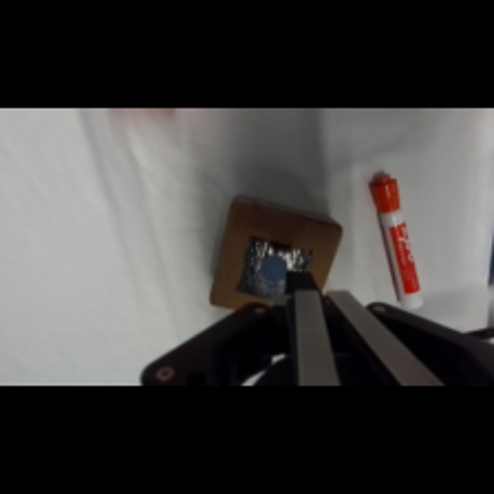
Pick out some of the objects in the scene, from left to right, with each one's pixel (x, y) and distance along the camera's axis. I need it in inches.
brown wooden square block: [248, 219], 7.8 in
red and white marker: [384, 192], 8.5 in

